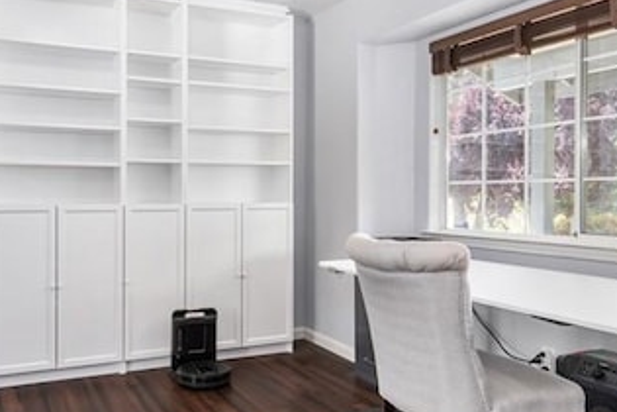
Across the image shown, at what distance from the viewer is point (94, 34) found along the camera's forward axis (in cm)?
364

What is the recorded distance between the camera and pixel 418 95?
415cm

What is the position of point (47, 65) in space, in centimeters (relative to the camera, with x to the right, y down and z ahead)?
(-170, -91, 356)

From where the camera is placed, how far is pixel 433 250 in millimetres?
1876

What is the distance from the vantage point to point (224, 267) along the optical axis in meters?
3.94

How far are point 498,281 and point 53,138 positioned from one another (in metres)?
2.79

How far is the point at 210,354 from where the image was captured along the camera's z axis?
3.65 m

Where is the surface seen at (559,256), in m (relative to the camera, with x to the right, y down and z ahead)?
(1.25, 0.25, 3.14)

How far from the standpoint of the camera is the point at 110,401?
308 cm

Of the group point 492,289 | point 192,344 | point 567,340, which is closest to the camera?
point 492,289

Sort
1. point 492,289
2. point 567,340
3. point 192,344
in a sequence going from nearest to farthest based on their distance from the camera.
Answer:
point 492,289, point 567,340, point 192,344

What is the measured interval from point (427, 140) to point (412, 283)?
2.29 meters

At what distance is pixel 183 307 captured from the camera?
149 inches

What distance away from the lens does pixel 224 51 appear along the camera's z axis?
424cm

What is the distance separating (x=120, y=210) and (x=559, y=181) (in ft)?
8.30

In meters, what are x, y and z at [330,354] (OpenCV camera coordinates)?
(0.13, 1.06, 4.24)

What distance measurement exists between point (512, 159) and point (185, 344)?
228 cm

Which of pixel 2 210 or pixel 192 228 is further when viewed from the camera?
pixel 192 228

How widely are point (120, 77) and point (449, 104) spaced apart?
2.20 meters

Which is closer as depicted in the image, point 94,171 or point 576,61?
point 576,61

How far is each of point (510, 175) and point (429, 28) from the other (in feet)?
3.46

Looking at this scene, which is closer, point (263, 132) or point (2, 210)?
point (2, 210)

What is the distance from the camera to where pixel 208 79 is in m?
4.19
